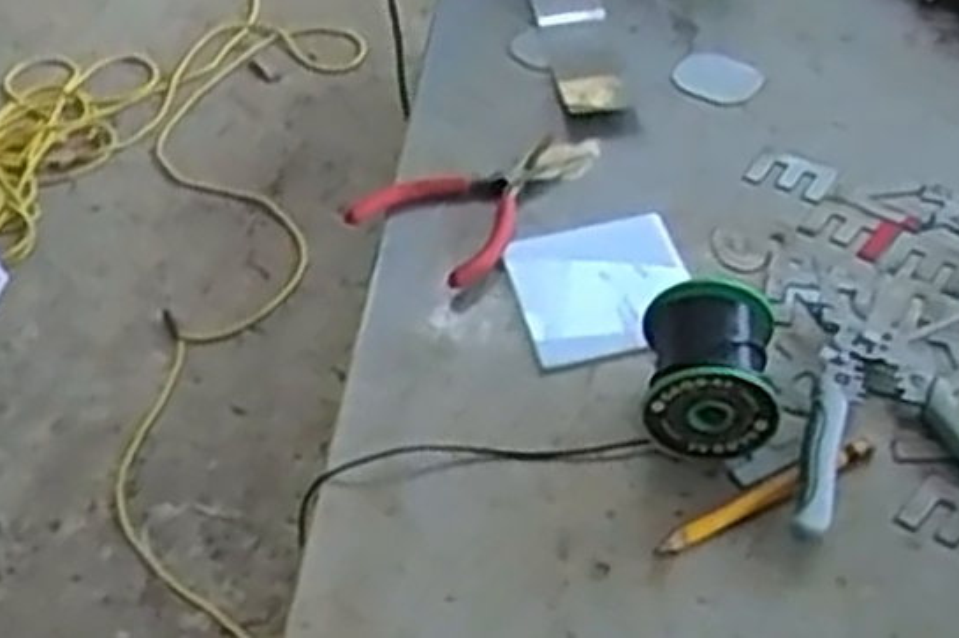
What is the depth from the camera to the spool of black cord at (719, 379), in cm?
74.7
